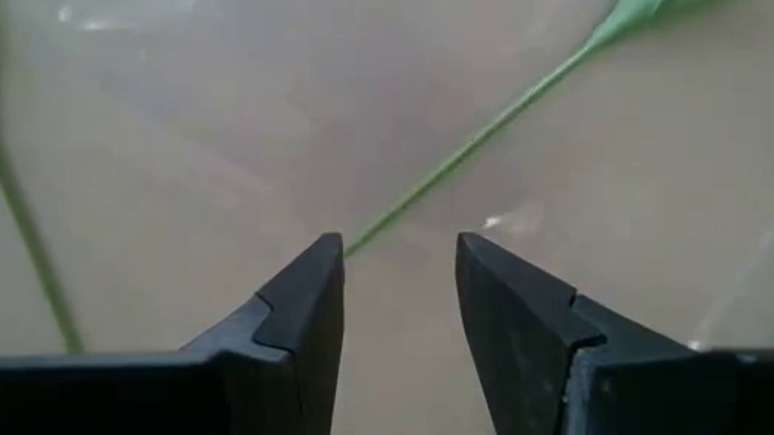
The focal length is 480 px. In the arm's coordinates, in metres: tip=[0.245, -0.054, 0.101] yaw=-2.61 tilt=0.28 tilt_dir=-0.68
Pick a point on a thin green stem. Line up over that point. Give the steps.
Thin green stem: at (465, 152)
Going straight down, the gripper lands at: (412, 186)
Error right in the image ≈ 0.024 m
Error up in the image ≈ 0.016 m
Image right, in the arm's axes = (cos(yaw), sin(yaw)) = (cos(-2.61), sin(-2.61)) = (-0.862, -0.507)
Image up, in the arm's axes = (-sin(yaw), cos(yaw)) = (0.507, -0.862)
Move = error right × image right + error up × image up = 0.024 × (-0.862, -0.507) + 0.016 × (0.507, -0.862) = (-0.013, -0.026) m
Goal = tip + move = (0.245, -0.054) + (-0.013, -0.026) = (0.232, -0.080) m
Length of the move = √((-0.013)² + (-0.026)²) = 0.029 m
Lined up already (within 0.02 m)? 0.029 ≥ 0.02, so no
